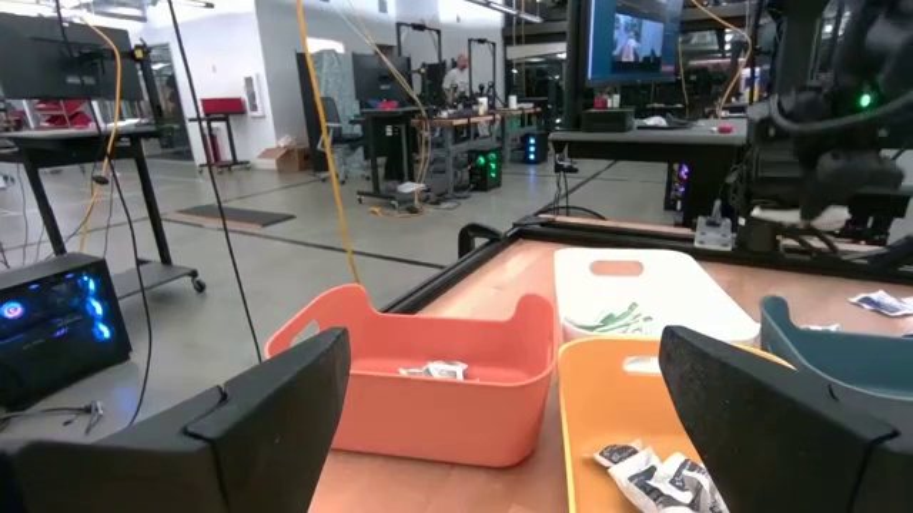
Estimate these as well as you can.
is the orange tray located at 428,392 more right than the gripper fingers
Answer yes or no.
no
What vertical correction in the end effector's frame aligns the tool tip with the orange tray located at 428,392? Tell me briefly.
It's 121 millimetres down in the gripper's frame.
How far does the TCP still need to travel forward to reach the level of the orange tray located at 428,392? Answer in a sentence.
The remaining forward travel before the fingers are even with the orange tray located at 428,392 is 147 millimetres.
